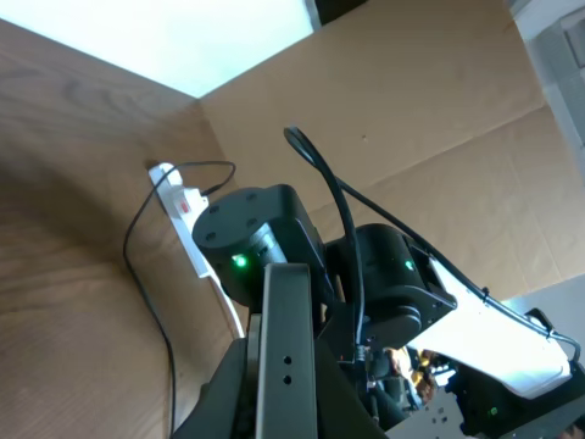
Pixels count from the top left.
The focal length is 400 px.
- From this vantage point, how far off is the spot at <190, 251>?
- 0.685 meters
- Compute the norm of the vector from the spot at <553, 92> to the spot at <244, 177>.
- 3.022 meters
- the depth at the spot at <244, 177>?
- 1.087 meters
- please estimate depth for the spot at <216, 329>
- 0.674 meters
